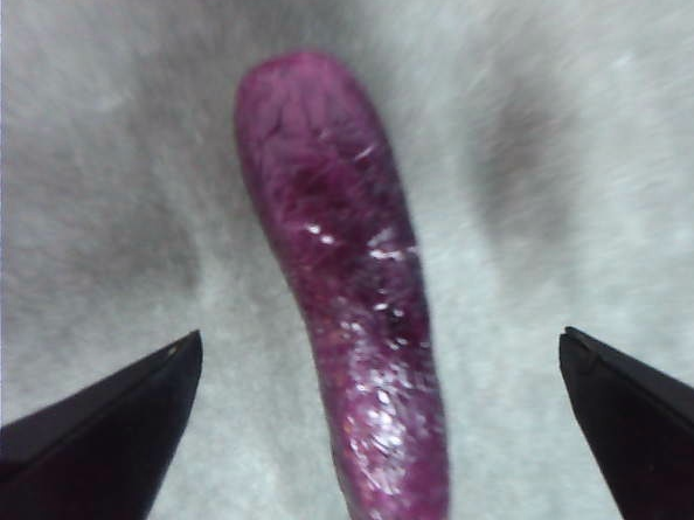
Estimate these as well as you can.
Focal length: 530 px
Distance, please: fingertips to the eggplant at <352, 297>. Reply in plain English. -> Distance from the claw tips to the eggplant at <352, 297> is estimated at 1.6 centimeters.
